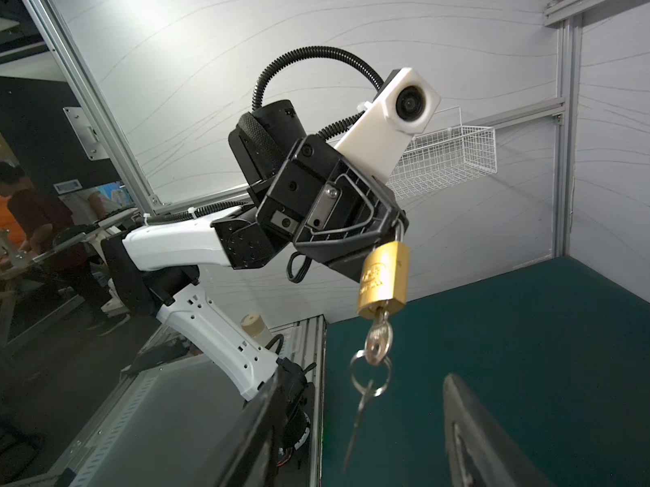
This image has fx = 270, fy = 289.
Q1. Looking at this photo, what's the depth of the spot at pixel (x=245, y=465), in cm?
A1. The spot at pixel (x=245, y=465) appears at a camera distance of 6.9 centimeters.

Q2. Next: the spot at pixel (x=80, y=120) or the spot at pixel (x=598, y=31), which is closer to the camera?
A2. Between the spot at pixel (x=80, y=120) and the spot at pixel (x=598, y=31), the one more in the foreground is the spot at pixel (x=598, y=31).

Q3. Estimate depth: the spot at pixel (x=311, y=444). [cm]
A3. The spot at pixel (x=311, y=444) is at a depth of 51.0 centimeters.

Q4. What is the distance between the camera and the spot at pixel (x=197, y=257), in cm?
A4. Relative to the camera, the spot at pixel (x=197, y=257) sits at a depth of 35.3 centimeters.

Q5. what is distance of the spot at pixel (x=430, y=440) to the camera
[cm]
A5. The picture puts the spot at pixel (x=430, y=440) at a depth of 44.2 centimeters.

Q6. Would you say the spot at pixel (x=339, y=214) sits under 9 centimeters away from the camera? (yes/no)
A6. No.

